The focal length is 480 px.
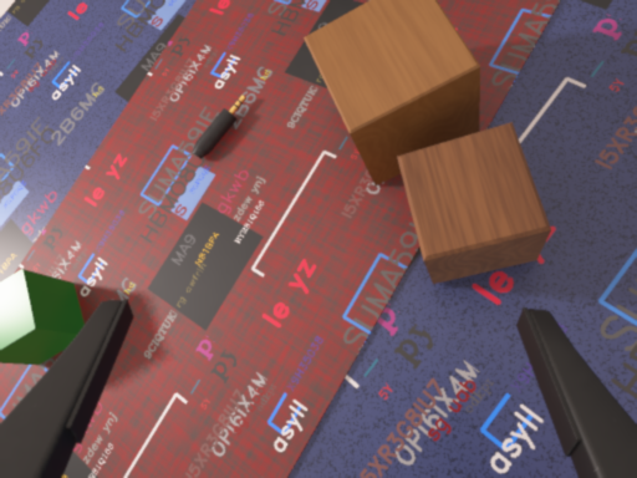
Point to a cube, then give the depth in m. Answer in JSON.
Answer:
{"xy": [398, 80], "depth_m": 0.202}

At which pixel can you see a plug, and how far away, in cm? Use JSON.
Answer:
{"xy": [217, 130], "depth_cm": 28.8}

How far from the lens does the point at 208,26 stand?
32.8 cm

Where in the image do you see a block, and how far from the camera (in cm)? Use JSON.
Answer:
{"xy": [36, 318], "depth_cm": 25.5}

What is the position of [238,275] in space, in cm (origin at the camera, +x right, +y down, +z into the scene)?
(-4.5, 2.0, 26.5)

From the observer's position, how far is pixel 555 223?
0.737 ft

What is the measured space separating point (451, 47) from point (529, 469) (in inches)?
7.06

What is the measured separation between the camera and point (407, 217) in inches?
9.66

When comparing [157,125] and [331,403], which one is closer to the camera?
[331,403]

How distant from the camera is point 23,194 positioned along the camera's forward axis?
33.8 cm

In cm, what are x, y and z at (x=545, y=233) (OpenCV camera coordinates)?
(8.6, -0.2, 18.1)

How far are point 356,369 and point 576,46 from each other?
0.200m

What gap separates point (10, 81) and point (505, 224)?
391mm

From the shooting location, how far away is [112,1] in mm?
369

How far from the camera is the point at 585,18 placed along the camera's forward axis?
25.0 cm

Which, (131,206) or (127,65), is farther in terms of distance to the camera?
(127,65)

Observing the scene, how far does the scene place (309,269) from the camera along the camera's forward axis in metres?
0.253

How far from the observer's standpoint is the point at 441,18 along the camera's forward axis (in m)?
0.205

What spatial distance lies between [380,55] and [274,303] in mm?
133

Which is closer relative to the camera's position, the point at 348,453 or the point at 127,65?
the point at 348,453
